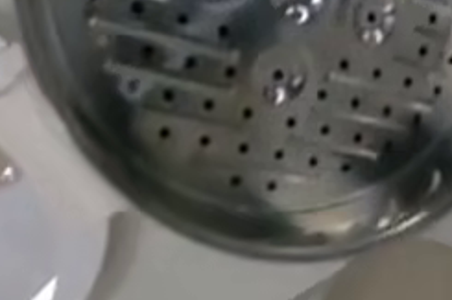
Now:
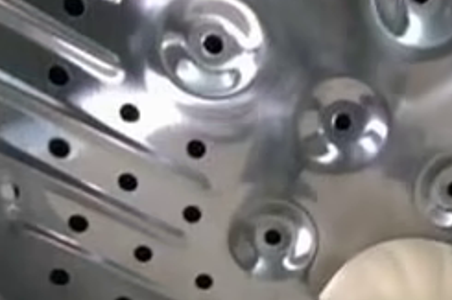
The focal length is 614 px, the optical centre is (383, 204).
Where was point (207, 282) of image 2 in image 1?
[249, 112]
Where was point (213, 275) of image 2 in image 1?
[251, 107]
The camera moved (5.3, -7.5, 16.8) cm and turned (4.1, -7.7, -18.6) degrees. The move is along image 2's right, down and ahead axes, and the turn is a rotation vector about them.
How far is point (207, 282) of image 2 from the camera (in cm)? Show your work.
Same point in image 1: (249, 112)
Lens distortion: small
With the camera's turn undone = (249, 112) rotated by (-4.1, 7.7, 18.6) degrees = (361, 133)
Shift in x = 361 − 207 = 154 px
Pixels from centre = 361 − 383 = -22 px
Depth = (focal length × move right − pixels from centre × move ahead) / shift = (614 × 5.3 − (-22) × 16.8) / 154 = (3254.2 − (-369.6)) / 154 = 3623.8 / 154 = 23.5 cm
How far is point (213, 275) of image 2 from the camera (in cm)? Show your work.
Same point in image 1: (251, 107)
Lens distortion: small
With the camera's turn undone = (251, 107) rotated by (-4.1, 7.7, 18.6) degrees = (365, 129)
Shift in x = 365 − 213 = 152 px
Pixels from centre = 365 − 383 = -18 px
Depth = (focal length × move right − pixels from centre × move ahead) / shift = (614 × 5.3 − (-18) × 16.8) / 152 = (3254.2 − (-302.4)) / 152 = 3556.6 / 152 = 23.4 cm
